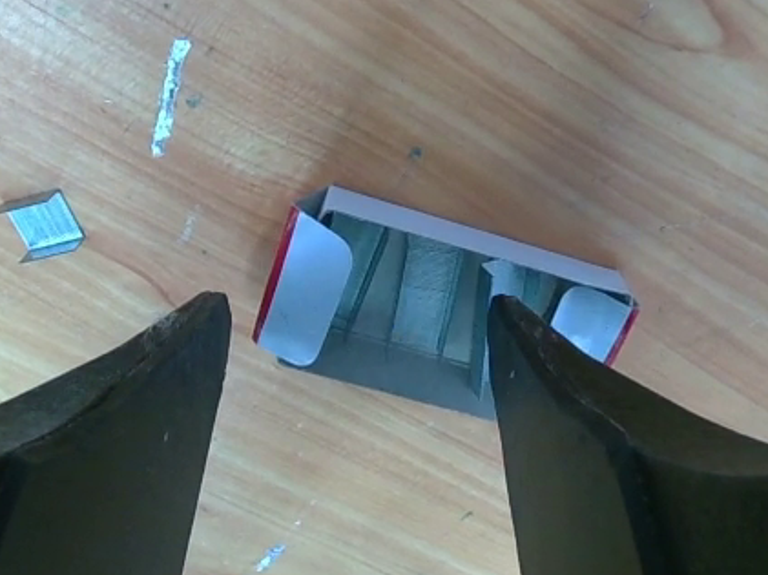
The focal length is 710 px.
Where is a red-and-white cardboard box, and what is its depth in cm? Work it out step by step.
Position in the image: (382, 287)
Opposite edges: (421, 401), (473, 229)
Span in pixels = √((473 − 421)² + (401 − 229)²) = 180 px
Actual span ≈ 4.2 cm
Distance = focal length × actual span / span in pixels = 710 × 4.2 / 180 = 16.6 cm
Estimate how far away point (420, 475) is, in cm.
19.3
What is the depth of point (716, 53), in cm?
13.5
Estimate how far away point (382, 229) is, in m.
0.150
